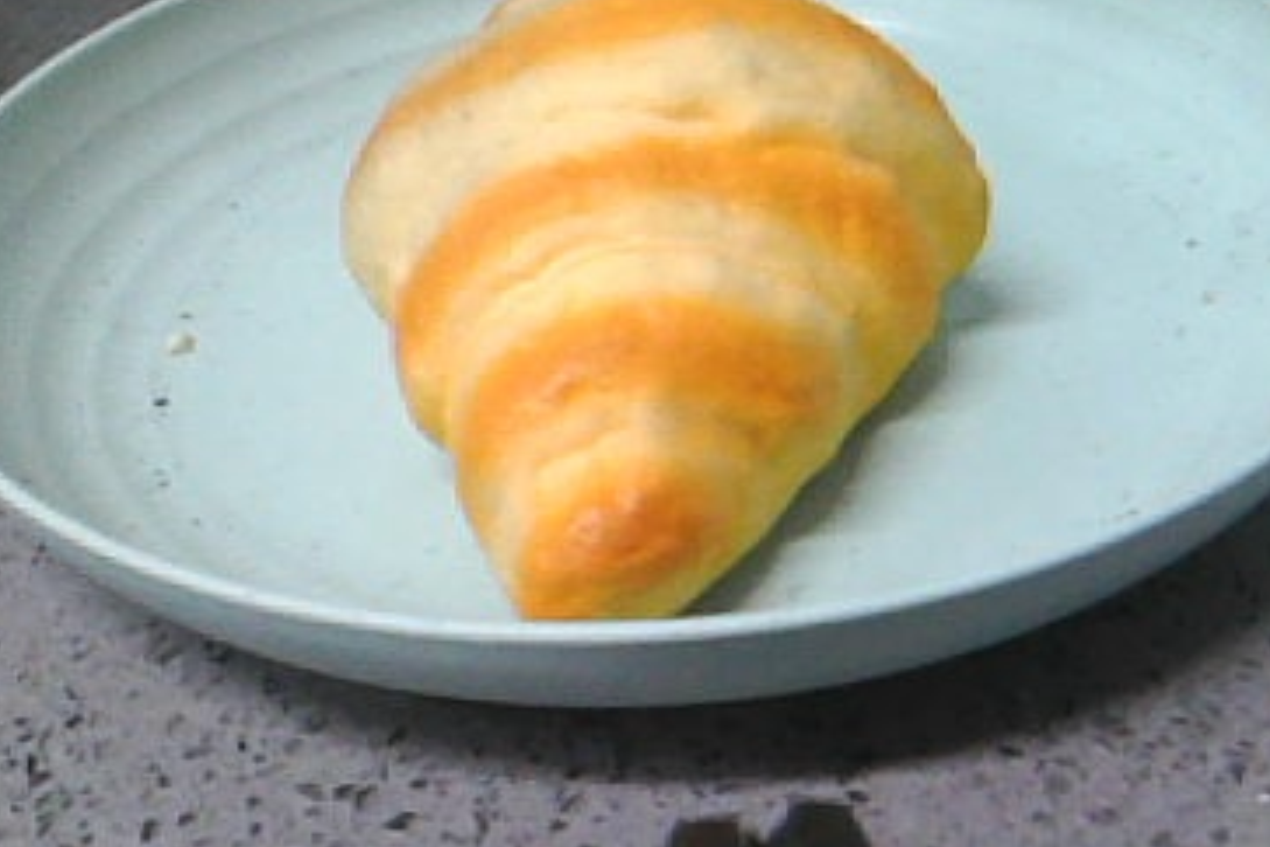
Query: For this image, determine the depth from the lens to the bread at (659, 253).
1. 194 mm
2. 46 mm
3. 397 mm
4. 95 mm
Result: 1
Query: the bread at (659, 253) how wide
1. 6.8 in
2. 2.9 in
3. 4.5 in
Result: 2
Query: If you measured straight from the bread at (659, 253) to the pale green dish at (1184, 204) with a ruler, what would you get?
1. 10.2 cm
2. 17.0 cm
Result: 1
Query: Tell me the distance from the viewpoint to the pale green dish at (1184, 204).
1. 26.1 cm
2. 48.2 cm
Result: 1
